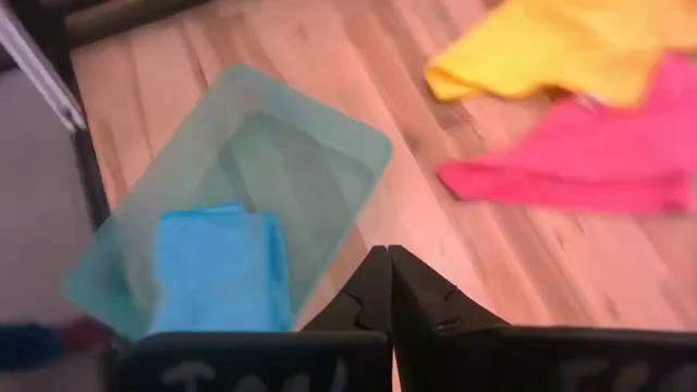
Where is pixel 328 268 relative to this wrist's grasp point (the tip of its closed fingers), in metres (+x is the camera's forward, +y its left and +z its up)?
(0.247, 0.032, -0.052)

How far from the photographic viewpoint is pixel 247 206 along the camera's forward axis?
37.8cm

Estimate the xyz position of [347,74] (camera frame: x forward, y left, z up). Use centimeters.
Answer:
(42.5, 0.2, 14.8)

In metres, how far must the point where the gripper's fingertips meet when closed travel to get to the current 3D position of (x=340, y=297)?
0.039

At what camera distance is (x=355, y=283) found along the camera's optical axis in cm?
7.8

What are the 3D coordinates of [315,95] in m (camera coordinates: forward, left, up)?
(0.417, 0.040, 0.121)

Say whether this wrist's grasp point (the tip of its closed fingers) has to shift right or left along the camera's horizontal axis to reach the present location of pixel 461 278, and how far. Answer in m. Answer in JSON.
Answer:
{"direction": "right", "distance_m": 0.100}

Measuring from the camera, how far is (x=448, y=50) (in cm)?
41.8

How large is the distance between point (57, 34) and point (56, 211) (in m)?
0.208

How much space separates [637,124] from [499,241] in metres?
0.196

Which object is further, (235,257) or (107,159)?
(107,159)

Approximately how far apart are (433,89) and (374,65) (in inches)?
3.12

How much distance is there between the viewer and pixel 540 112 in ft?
1.321

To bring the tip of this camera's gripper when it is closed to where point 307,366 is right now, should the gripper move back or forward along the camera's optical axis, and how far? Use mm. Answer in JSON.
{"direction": "back", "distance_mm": 73}

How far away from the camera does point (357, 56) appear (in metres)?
0.432

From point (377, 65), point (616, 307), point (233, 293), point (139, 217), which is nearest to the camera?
point (233, 293)

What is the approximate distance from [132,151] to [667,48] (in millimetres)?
632

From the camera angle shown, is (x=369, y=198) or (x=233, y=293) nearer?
(x=233, y=293)

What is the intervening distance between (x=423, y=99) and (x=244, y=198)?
0.758 feet

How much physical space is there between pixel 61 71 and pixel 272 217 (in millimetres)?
319

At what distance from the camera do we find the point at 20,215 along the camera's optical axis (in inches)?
15.00

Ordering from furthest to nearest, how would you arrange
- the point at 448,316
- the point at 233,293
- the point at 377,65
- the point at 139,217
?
the point at 377,65
the point at 139,217
the point at 233,293
the point at 448,316

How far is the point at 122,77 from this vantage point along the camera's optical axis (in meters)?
0.433

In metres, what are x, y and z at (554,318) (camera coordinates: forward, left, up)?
(0.337, -0.197, -0.115)

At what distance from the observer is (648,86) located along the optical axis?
0.392 metres

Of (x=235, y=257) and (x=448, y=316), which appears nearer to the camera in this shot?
(x=448, y=316)

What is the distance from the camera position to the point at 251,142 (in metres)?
0.401
